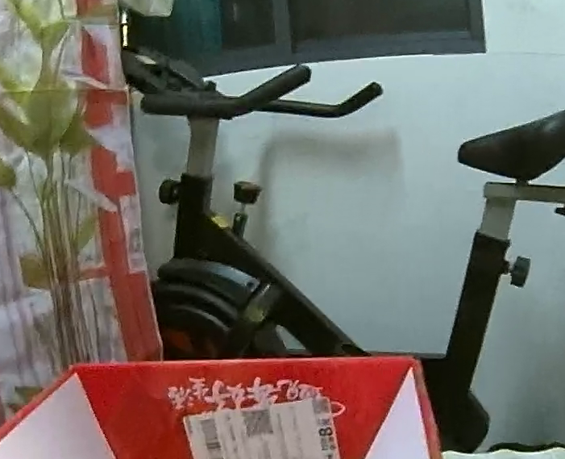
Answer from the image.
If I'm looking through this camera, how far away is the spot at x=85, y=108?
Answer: 40.0 in.
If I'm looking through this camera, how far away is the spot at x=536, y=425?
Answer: 49.6 in.
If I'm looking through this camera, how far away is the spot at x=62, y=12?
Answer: 37.9 in.
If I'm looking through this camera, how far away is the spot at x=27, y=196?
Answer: 35.4 in.
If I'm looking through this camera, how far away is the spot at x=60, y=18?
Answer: 37.6 in.
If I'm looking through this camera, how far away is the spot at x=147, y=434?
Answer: 20.1 in.
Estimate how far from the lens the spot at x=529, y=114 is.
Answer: 47.3 in.
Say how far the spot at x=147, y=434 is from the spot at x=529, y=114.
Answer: 41.0 in.
